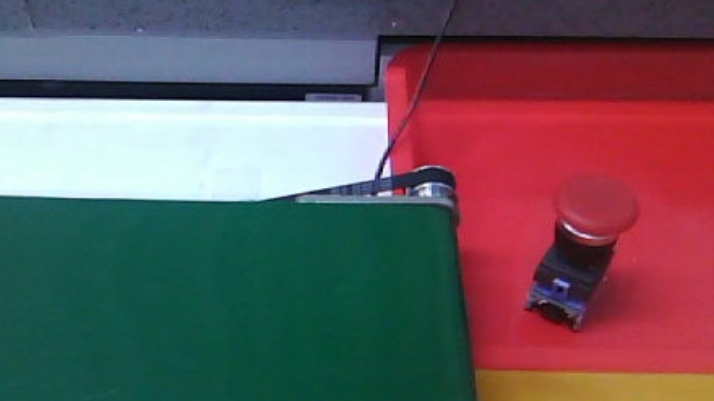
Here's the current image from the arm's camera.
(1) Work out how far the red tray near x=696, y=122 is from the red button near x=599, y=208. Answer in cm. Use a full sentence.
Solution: The segment joining the red tray near x=696, y=122 and the red button near x=599, y=208 has a length of 20.7 cm.
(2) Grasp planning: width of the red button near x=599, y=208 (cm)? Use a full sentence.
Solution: The true width of the red button near x=599, y=208 is 3.6 cm.
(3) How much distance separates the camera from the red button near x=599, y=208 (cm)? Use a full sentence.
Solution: The camera sees the red button near x=599, y=208 at a depth of 36.9 cm.
